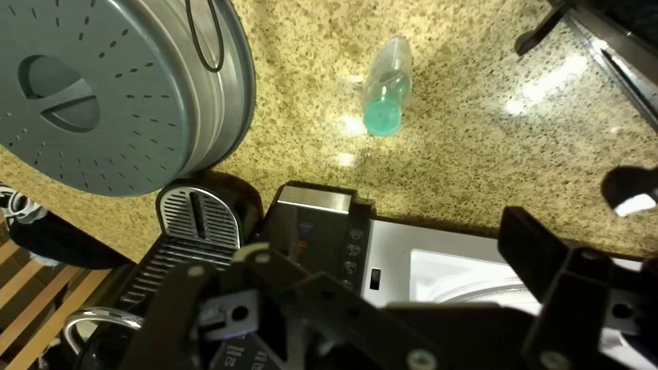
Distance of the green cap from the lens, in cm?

22.4

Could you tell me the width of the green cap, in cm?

2.2

